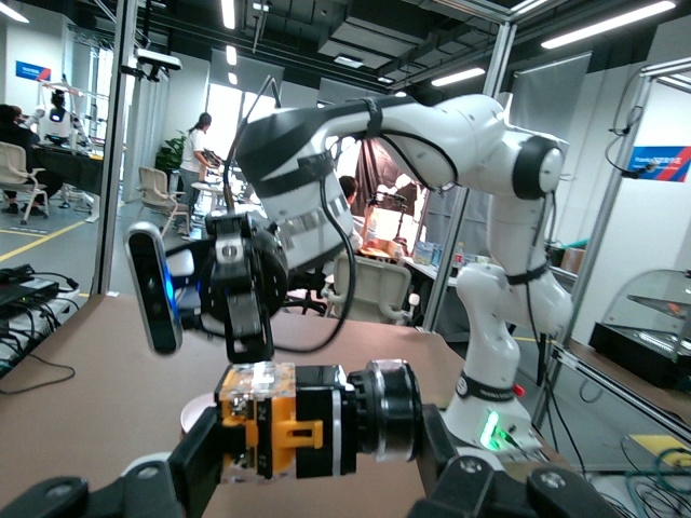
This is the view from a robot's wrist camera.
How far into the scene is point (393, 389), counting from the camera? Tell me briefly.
13.9 cm, roughly.
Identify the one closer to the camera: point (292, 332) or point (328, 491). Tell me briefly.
It looks like point (328, 491) is nearer.
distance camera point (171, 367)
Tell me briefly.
I'd say 98.3 cm.
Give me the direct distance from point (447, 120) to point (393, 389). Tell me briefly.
Somewhere around 50.5 cm.
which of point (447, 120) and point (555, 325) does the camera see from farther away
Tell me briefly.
That would be point (555, 325).
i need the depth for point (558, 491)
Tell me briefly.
About 9.7 cm from the camera.
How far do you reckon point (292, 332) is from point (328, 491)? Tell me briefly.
Around 69.7 cm, point to point.
